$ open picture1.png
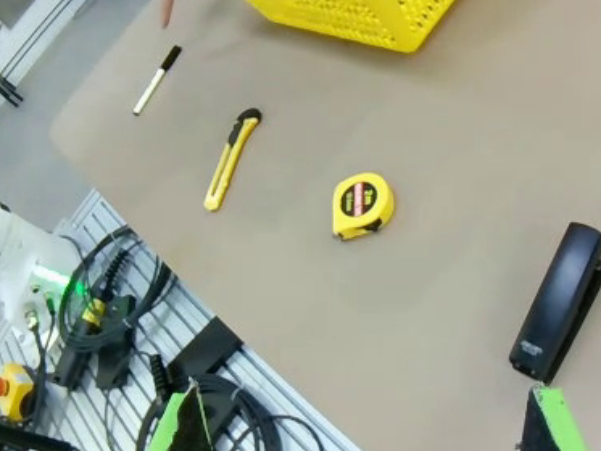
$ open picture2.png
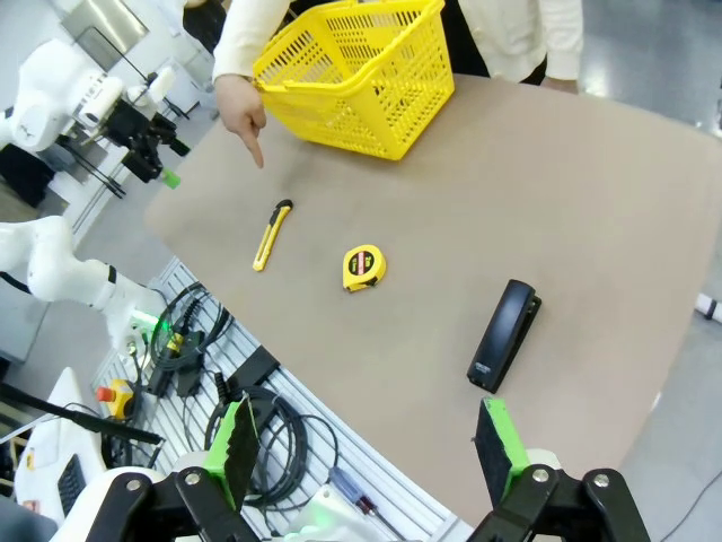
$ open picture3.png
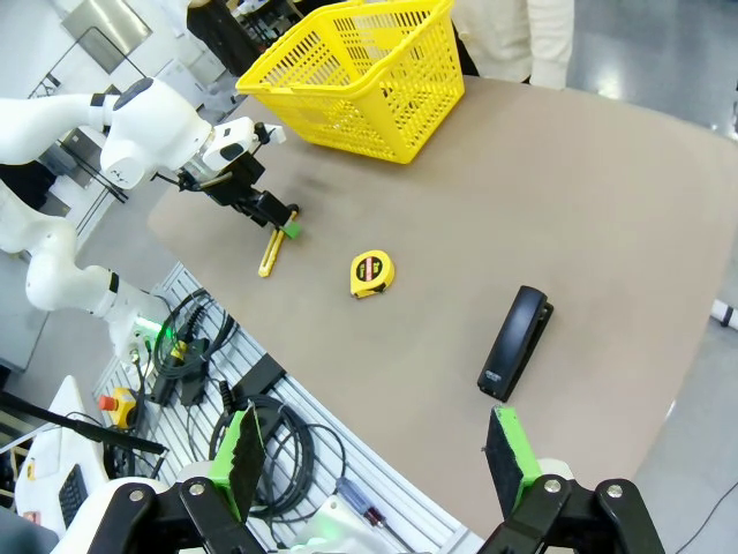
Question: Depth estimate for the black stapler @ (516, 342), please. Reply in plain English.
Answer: Roughly 38.9 cm.

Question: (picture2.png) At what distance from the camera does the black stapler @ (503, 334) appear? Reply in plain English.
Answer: Roughly 39.0 cm.

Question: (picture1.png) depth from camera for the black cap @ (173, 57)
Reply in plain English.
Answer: Roughly 92.1 cm.

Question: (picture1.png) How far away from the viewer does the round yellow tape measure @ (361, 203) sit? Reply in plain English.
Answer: Estimated at 54.3 cm.

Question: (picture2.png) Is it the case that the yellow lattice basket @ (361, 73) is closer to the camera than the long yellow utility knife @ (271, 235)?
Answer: Yep.

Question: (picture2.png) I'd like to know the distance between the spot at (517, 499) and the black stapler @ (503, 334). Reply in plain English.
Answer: approx 32.5 cm

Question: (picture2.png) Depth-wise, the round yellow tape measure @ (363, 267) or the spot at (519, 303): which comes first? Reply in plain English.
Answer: Pretty sure it's the spot at (519, 303).

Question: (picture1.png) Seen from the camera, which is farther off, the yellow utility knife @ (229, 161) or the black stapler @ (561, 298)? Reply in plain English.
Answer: The yellow utility knife sits farther back.

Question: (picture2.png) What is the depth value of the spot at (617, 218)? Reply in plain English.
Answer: The depth is 42.6 cm.

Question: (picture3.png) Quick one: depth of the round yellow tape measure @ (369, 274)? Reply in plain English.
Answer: It's roughly 54.5 cm from the lens.

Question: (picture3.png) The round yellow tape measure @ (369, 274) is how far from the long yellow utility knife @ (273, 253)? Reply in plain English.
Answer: Roughly 21.0 cm in a straight line.

